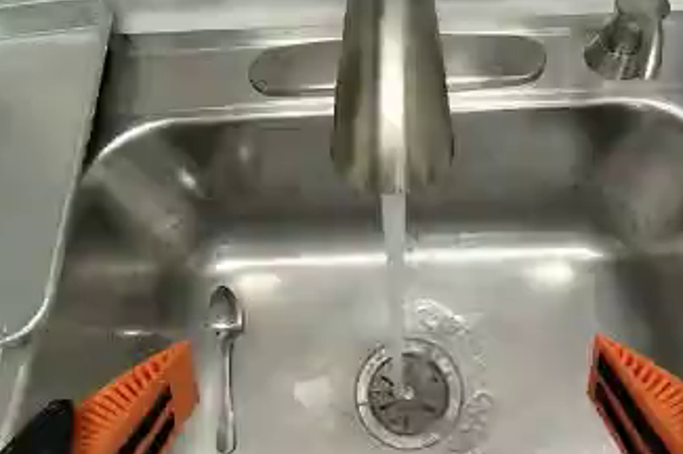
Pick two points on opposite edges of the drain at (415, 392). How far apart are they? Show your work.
True span ~ 11.6 cm
Edges: (358, 409), (461, 380)
Span in the image = sqrt((461 - 358)**2 + (409 - 380)**2) = 107 px
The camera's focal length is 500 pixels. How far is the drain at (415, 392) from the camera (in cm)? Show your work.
Depth = focal length * true span / span in the image = 500 * 11.6 / 107 = 54.2 cm
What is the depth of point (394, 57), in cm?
19.5
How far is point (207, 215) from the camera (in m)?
0.532
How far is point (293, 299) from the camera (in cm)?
57.9
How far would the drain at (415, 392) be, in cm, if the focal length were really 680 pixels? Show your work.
Depth = focal length * true span / span in the image = 680 * 11.6 / 107 = 73.7 cm
